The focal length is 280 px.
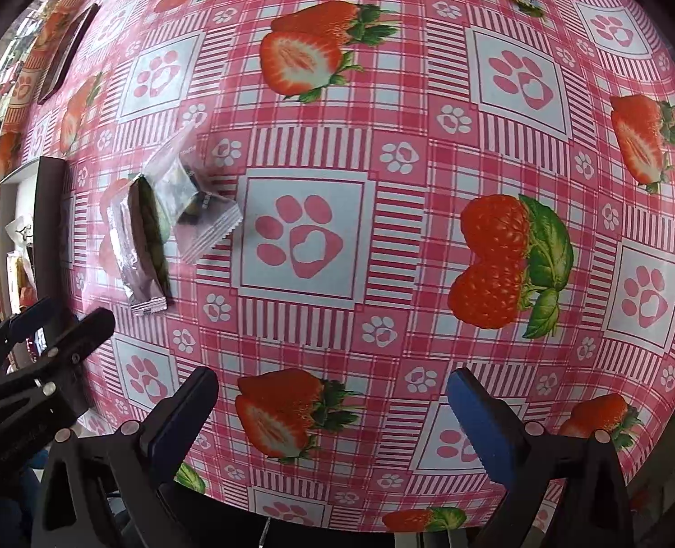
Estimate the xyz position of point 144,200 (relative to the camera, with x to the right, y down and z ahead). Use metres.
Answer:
(-0.127, -0.051, 0.148)

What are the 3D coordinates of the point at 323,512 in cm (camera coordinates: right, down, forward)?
(-1.2, 21.7, 18.5)

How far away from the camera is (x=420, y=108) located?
0.122 m

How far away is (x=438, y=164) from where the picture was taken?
0.415 feet

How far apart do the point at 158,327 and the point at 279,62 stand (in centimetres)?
18.9

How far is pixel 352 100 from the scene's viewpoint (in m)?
0.125

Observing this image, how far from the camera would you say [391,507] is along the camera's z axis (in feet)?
0.573

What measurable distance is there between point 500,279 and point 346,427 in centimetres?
13.0

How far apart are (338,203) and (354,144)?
0.104ft

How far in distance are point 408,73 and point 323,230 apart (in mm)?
100

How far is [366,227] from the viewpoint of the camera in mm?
136

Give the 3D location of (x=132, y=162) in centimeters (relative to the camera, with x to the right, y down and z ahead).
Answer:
(-14.1, -8.0, 14.4)

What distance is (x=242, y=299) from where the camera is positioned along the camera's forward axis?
0.152 meters

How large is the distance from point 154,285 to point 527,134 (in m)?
0.245

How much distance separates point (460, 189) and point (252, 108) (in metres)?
0.119

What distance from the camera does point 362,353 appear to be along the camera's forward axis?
15.0 cm

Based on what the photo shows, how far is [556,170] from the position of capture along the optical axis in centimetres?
11.6

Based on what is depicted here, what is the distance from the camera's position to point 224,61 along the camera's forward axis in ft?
0.414
